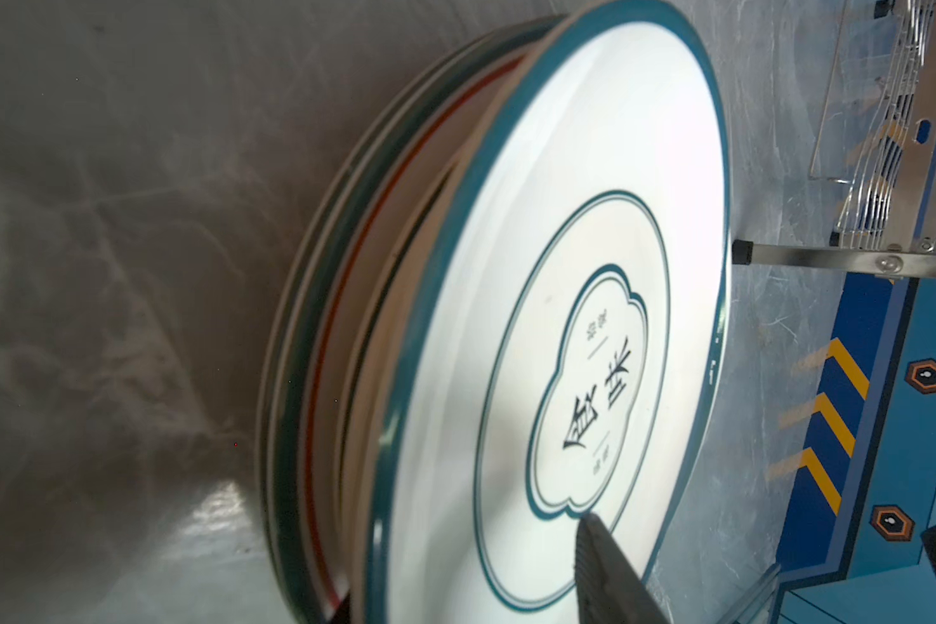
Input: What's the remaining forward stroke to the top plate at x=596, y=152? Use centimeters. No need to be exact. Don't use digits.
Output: five centimetres
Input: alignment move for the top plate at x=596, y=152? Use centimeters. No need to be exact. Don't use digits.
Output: right: two centimetres; up: seven centimetres
